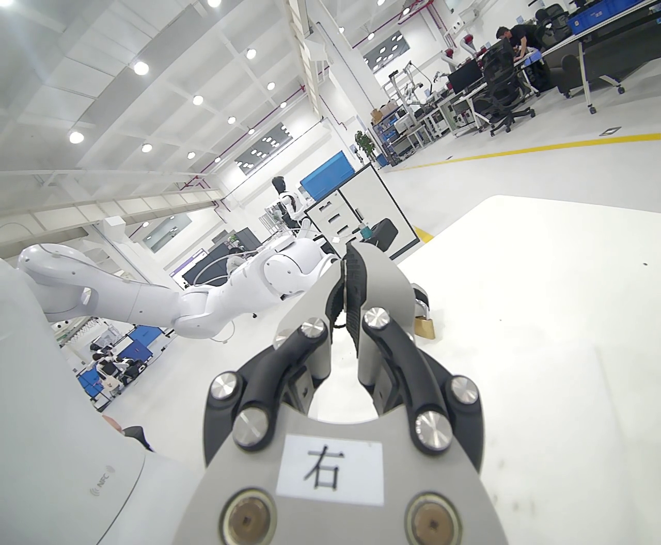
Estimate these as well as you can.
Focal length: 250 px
Question: Distance of pixel (501, 349) from the lens (meters)?
Answer: 0.3m.

Question: Let me know whether pixel (232, 125) is farther from the camera than 3m. Write 1 for yes and 0 for no.
Answer: 1

Question: What is the distance between the camera and pixel (362, 185) (meters)?
Answer: 2.1m.

Question: Could you figure out which of pixel (131, 443) and pixel (401, 45) is farther away?
Answer: Pixel (401, 45).

Question: depth from camera for pixel (280, 156)
Report lengths in meters.
Answer: 6.1m.

Question: What's the camera's distance to pixel (126, 6) (meters)?
Answer: 2.4m.

Question: Quick check: how far is pixel (126, 6) from pixel (501, 349) (meters)?
Answer: 4.4m.

